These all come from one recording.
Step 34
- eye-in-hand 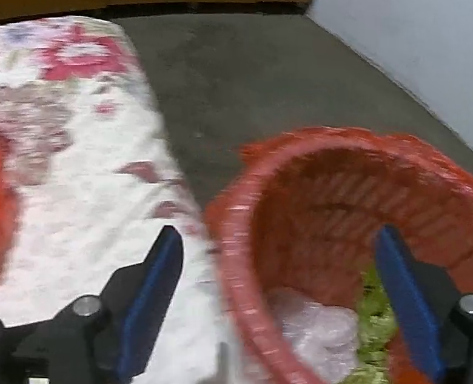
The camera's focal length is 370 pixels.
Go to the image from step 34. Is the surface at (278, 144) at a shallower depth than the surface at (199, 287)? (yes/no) no
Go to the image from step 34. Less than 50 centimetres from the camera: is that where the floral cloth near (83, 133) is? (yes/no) yes
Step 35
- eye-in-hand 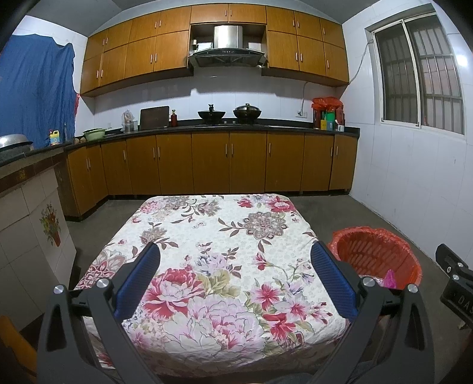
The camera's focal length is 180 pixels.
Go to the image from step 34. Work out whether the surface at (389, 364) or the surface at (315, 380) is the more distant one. the surface at (389, 364)
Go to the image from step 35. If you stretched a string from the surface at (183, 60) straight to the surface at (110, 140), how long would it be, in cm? 120.5 centimetres
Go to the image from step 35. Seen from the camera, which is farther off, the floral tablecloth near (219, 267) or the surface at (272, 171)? the surface at (272, 171)
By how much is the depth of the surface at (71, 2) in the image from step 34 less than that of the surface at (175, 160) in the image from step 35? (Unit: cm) 43.3 centimetres
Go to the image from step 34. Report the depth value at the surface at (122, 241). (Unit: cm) 22.1 centimetres
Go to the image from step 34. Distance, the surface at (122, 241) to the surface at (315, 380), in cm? 13.6 centimetres
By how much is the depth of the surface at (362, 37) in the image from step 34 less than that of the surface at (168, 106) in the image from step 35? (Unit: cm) 40.2 centimetres
